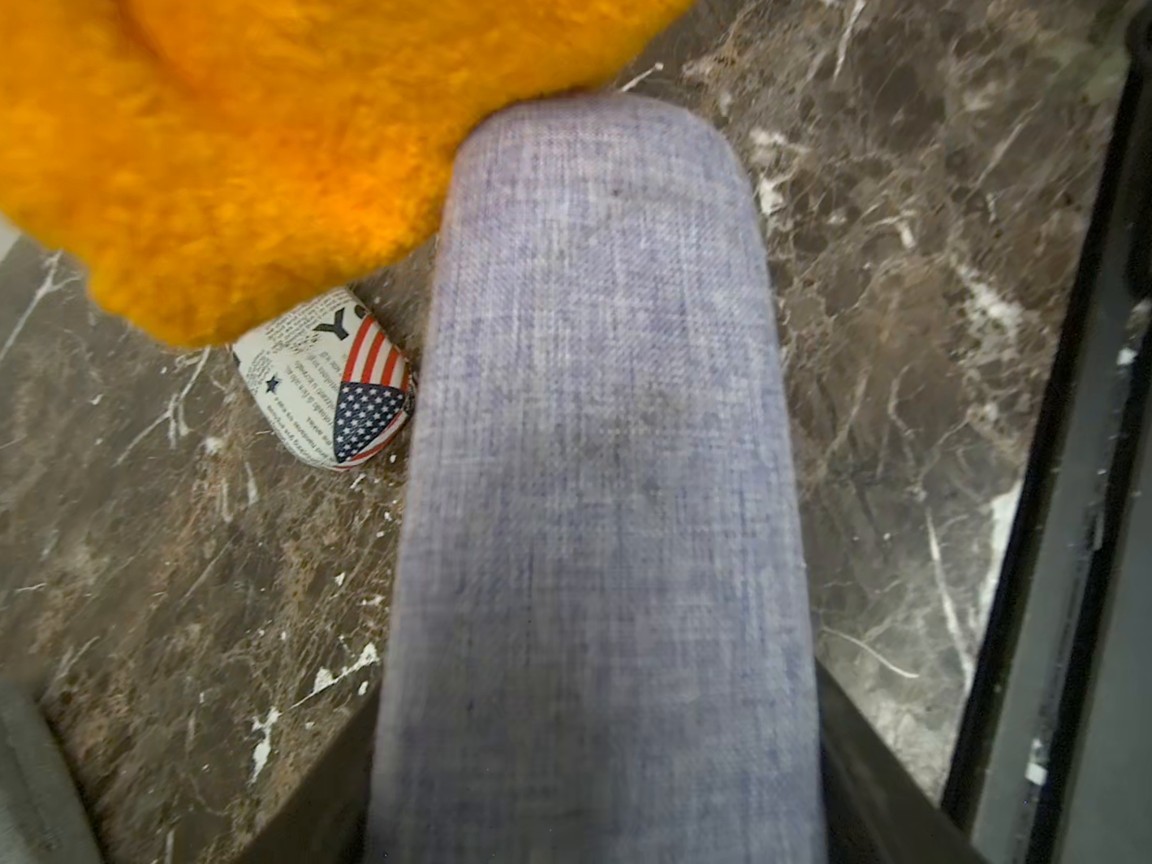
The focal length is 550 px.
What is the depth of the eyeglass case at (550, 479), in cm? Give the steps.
Real size ≈ 5.7 cm
Edges: (409, 479), (793, 479)
Size in the image = 793 − 409 = 384 px
Distance = focal length × real size ÷ size in the image = 550 × 5.7 ÷ 384 = 8.2 cm
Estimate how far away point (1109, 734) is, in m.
0.143
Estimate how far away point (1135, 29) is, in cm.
19.8
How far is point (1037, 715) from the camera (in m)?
0.149
